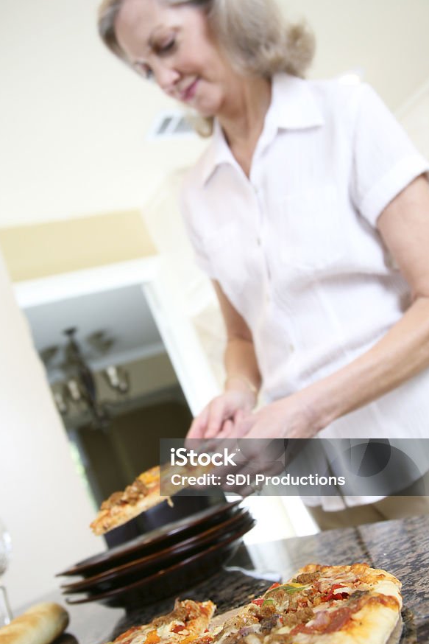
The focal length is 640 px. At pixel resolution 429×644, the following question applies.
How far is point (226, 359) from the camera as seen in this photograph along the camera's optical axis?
1.35 metres

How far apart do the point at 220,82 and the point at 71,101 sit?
2217mm

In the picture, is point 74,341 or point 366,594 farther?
point 74,341

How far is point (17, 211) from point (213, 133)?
9.74 ft

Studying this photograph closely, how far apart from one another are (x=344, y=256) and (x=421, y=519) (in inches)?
16.3

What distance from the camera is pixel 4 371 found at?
205 centimetres

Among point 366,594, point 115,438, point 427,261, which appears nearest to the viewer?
point 366,594

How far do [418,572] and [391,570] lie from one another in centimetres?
6

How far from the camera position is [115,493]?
40.0 inches

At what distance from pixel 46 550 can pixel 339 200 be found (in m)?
1.44

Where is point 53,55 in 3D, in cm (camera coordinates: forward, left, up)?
(280, 70, 116)

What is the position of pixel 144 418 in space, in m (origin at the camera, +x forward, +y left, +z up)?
(7.83, 0.86, -1.20)

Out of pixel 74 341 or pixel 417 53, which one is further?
pixel 74 341

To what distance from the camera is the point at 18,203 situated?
393cm

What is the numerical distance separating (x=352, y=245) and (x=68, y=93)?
248 cm

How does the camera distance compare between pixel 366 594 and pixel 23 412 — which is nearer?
pixel 366 594

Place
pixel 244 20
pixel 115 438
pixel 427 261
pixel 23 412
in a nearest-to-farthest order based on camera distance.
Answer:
pixel 427 261
pixel 244 20
pixel 23 412
pixel 115 438

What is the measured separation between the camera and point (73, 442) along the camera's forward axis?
25.0 feet

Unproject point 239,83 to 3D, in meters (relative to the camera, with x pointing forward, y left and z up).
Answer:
(1.16, -0.05, 0.43)

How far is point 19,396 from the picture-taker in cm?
205

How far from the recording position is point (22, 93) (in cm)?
295

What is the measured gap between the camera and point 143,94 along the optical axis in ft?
10.8

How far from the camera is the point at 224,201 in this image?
1.21m
